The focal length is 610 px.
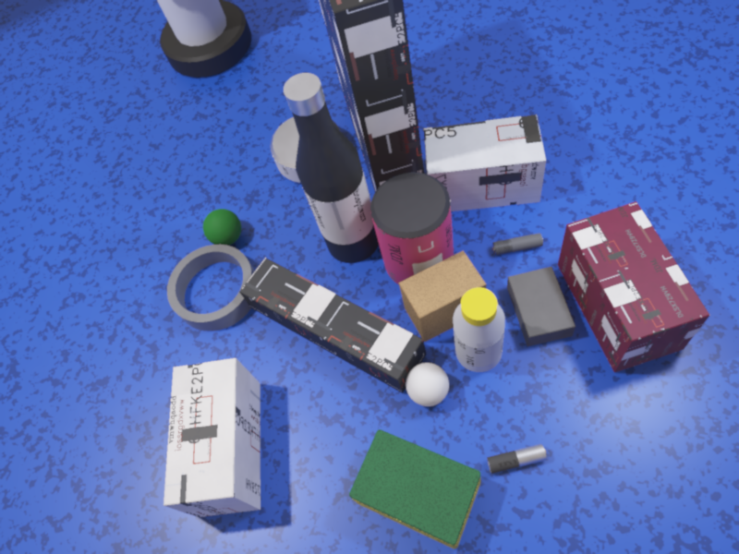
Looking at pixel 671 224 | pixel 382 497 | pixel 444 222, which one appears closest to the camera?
pixel 382 497

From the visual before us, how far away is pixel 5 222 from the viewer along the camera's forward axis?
0.78 m

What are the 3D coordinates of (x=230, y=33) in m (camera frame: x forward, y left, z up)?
(0.835, 0.189, 0.331)

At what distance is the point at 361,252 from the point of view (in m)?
0.66

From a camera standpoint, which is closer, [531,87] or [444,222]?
[444,222]

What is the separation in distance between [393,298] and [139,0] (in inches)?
26.57

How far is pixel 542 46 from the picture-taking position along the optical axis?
0.78m

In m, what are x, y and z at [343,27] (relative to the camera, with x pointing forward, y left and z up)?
(0.472, 0.020, 0.192)

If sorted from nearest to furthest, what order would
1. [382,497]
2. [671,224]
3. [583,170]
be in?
1. [382,497]
2. [671,224]
3. [583,170]

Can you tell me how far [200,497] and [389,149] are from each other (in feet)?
1.18

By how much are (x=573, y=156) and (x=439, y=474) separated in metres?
0.39

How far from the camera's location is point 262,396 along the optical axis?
0.61m

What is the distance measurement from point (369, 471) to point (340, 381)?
0.11 meters

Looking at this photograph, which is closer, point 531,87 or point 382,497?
point 382,497

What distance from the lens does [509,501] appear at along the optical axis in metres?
0.53

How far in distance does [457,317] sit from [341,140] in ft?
0.60

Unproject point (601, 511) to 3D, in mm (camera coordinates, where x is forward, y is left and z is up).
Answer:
(518, -196, -198)

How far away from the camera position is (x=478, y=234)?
2.185ft

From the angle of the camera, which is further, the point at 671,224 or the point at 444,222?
the point at 671,224

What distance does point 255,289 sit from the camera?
2.062ft

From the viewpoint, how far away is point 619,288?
1.734ft

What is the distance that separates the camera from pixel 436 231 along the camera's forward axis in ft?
1.82

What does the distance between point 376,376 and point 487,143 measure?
10.31 inches
